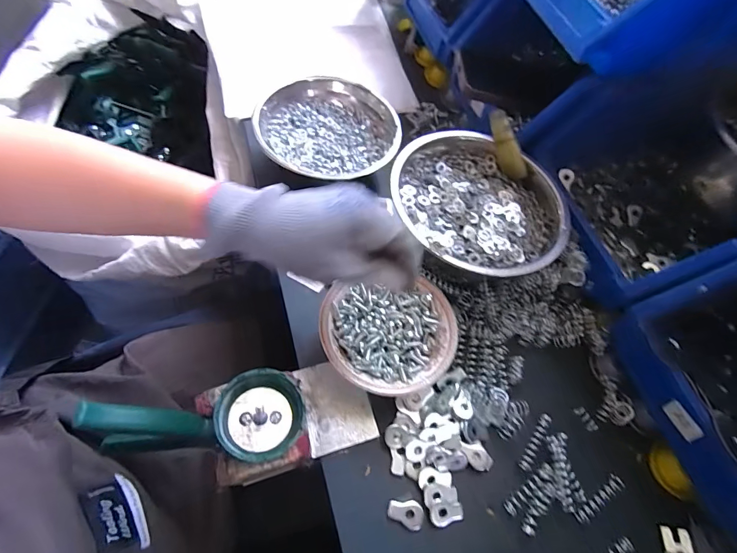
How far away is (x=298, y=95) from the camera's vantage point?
1.574 feet

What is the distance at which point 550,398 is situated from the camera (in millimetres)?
382

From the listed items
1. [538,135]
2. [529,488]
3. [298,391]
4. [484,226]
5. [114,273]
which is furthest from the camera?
[114,273]

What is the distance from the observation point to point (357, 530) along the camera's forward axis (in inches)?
11.85

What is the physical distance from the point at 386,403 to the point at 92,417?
22.0 cm

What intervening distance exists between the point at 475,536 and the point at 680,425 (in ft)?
0.65

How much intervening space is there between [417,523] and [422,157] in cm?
35.5

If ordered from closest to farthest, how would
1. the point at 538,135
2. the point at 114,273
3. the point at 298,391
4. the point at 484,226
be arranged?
the point at 298,391
the point at 484,226
the point at 538,135
the point at 114,273

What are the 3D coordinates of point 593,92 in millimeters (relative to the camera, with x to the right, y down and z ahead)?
(230, -188, 391)

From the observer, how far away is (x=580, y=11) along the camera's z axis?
0.36m

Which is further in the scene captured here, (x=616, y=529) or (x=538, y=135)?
(x=538, y=135)

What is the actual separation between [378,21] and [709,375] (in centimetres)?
67.8

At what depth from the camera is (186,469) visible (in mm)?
410

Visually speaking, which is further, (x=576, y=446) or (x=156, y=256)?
(x=156, y=256)

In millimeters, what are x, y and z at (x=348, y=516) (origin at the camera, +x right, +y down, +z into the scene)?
(-16, 192, 306)

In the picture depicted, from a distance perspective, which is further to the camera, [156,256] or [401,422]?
[156,256]

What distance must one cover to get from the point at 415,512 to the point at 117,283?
23.45 inches

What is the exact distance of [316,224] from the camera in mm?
243

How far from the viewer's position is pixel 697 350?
1.135ft

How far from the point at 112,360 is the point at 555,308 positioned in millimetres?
538

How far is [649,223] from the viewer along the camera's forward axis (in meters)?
0.50

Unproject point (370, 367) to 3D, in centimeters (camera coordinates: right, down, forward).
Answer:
(0.2, 7.8, 32.6)

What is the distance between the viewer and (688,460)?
0.33 meters
